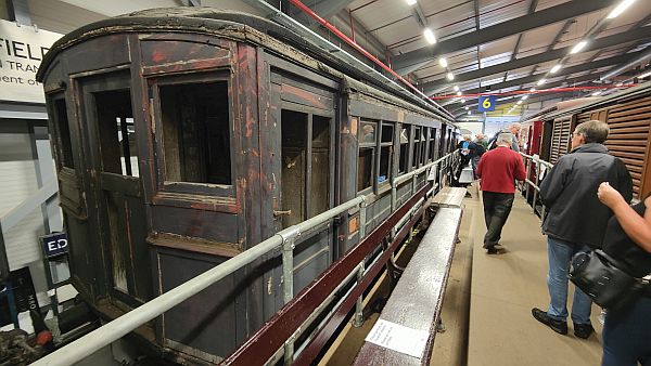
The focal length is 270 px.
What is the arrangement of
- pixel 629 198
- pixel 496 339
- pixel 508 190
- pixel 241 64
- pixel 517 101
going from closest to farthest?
1. pixel 241 64
2. pixel 629 198
3. pixel 496 339
4. pixel 508 190
5. pixel 517 101

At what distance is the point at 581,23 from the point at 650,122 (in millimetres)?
8537

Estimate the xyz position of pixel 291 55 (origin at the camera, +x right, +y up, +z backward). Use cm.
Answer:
(-23, 87, -184)

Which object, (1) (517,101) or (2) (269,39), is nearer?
(2) (269,39)

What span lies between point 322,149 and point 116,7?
325 centimetres

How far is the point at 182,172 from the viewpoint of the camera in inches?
84.7

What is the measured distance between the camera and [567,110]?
5.34m

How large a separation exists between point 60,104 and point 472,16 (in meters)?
8.19

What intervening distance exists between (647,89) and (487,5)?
4677mm

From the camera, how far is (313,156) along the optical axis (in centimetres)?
267

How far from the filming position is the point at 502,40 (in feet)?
29.4

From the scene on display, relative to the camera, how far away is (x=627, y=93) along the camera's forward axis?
322 cm

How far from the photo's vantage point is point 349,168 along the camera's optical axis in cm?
265

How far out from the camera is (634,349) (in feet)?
4.55

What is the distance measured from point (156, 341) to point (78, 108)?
190 centimetres

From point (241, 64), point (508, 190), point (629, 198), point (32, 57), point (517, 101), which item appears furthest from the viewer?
point (517, 101)

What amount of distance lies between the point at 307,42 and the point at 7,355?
3.72 m

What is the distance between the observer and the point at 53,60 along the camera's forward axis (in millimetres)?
2268

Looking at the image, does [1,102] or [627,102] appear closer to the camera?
[1,102]

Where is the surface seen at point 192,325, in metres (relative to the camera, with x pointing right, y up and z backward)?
(-0.95, -1.02, -1.93)

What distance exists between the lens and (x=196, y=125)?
2340 millimetres

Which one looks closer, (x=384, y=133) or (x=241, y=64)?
(x=241, y=64)

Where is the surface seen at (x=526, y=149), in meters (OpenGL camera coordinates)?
(6.92, 1.14, -9.32)
